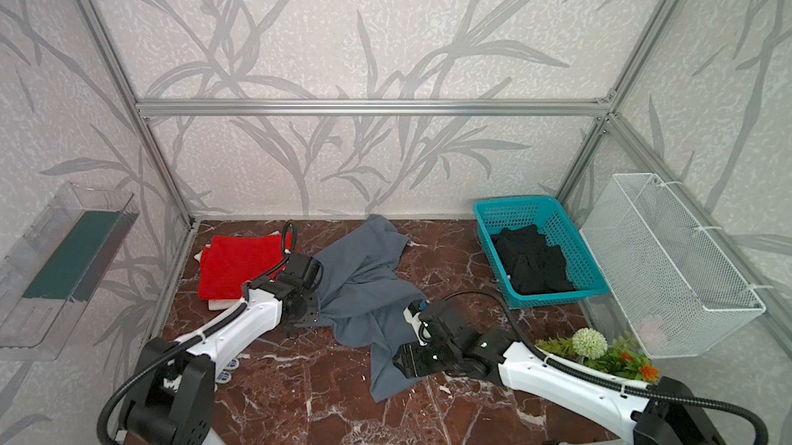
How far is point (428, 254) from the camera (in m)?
1.159
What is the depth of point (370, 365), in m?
0.917
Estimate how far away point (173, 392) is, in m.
0.486
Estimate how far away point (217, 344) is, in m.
0.498
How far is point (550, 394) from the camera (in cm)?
53.2
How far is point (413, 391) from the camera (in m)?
0.883
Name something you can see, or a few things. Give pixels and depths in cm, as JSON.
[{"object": "black t-shirt in basket", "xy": [517, 254], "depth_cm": 107.4}, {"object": "teal plastic basket", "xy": [537, 255], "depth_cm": 110.8}]
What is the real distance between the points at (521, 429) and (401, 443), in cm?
26.6
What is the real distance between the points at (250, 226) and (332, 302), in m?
0.407
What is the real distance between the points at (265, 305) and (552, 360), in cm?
42.6
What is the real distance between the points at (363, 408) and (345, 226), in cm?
57.0
